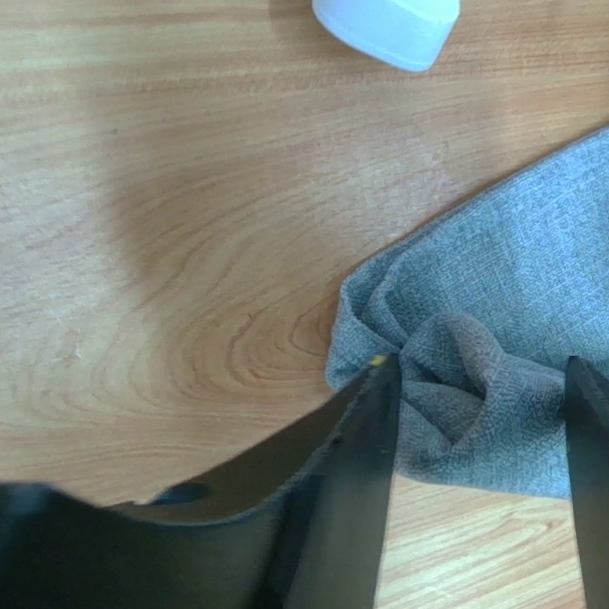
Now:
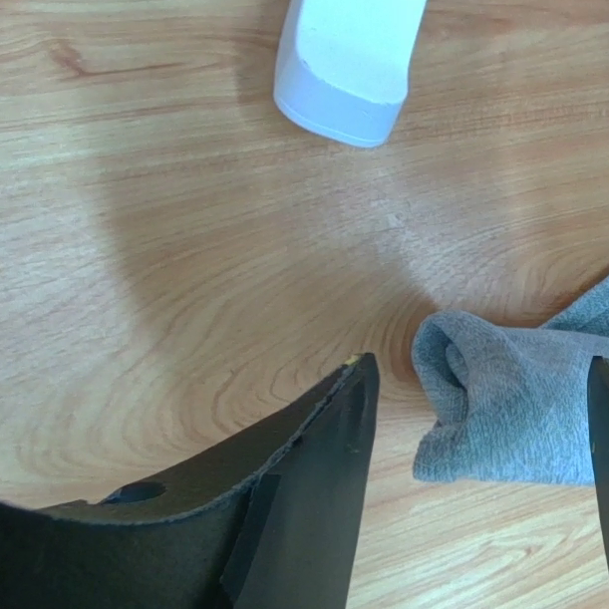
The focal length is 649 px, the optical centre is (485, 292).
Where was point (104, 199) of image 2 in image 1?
[117, 114]
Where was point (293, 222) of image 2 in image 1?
[323, 155]
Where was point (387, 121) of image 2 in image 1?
[435, 42]
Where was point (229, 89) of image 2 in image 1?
[260, 0]
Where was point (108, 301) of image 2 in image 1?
[118, 229]
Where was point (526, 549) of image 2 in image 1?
[548, 523]
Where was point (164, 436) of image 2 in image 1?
[174, 382]
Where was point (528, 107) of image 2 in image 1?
[578, 47]
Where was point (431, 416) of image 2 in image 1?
hidden
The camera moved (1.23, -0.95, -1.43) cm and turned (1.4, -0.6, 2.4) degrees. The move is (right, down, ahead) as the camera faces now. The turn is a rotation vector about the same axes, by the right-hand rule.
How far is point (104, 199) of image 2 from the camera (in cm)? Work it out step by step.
Same point in image 1: (117, 114)
Lens distortion: small
Corrected for the turn = (117, 114) rotated by (-1.4, 0.6, -2.4) degrees = (121, 147)
Disparity in y = 147 − 199 = -52 px
Pixels from centre = 147 − 292 = -145 px
Depth = (focal length × move down − pixels from centre × move ahead) ÷ disparity = (649 × (-0.95) − (-145) × (-1.43)) ÷ (-52) = (-616.55 − 207.35) ÷ (-52) = -823.9 ÷ (-52) = 15.8 cm
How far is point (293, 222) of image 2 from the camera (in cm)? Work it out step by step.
Same point in image 1: (323, 155)
Lens distortion: small
Corrected for the turn = (323, 155) rotated by (-1.4, 0.6, -2.4) degrees = (326, 179)
Disparity in y = 179 − 222 = -43 px
Pixels from centre = 179 − 292 = -113 px
Depth = (focal length × move down − pixels from centre × move ahead) ÷ disparity = (649 × (-0.95) − (-113) × (-1.43)) ÷ (-43) = (-616.55 − 161.59) ÷ (-43) = -778.14 ÷ (-43) = 18.1 cm
